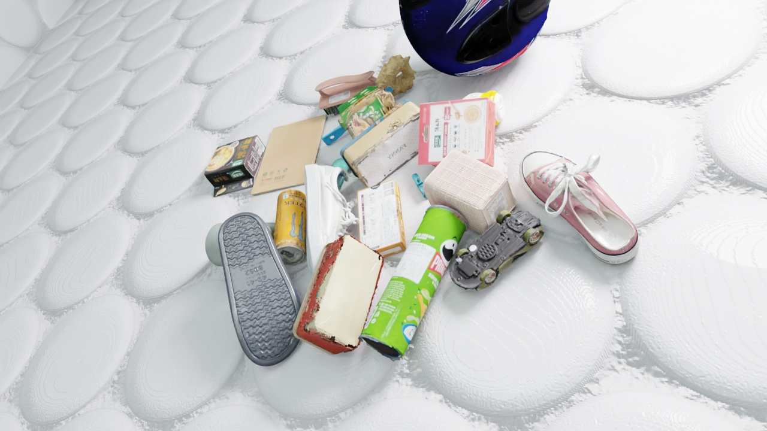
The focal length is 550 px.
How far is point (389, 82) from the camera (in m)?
1.14
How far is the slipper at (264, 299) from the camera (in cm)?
93.1
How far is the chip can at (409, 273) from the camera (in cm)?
81.7
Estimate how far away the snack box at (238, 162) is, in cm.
124.4
